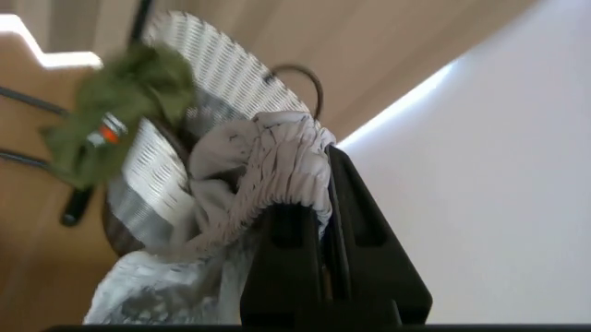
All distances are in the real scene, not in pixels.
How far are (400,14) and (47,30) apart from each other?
0.900 m

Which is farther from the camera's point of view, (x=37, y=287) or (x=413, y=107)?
(x=413, y=107)

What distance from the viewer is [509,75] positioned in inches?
30.28

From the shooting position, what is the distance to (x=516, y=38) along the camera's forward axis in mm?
749

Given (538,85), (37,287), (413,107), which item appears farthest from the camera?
(413,107)

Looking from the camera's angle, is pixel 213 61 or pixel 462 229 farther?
pixel 462 229

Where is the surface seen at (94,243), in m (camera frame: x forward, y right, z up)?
(0.640, -0.426, -0.160)

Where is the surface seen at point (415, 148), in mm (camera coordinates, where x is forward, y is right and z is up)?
(933, 379, 64)

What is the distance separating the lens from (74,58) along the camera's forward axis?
0.784 metres

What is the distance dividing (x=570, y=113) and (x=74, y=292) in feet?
3.788

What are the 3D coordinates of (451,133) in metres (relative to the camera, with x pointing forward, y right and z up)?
(0.866, 0.457, 0.102)

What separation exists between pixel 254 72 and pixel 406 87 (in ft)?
1.716

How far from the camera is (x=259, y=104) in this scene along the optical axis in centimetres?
65.8

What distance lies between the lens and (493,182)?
0.801 m

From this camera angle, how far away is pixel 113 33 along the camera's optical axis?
31.50 inches

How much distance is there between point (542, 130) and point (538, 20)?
264 millimetres

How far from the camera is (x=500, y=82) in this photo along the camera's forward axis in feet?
2.571

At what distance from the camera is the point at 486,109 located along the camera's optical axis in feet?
2.654

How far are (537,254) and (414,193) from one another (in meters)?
0.330

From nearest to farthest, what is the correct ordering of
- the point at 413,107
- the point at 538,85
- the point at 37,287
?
the point at 37,287
the point at 538,85
the point at 413,107

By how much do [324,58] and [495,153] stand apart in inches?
21.43

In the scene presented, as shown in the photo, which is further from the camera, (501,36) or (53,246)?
(501,36)

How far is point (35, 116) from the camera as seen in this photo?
2.213 feet
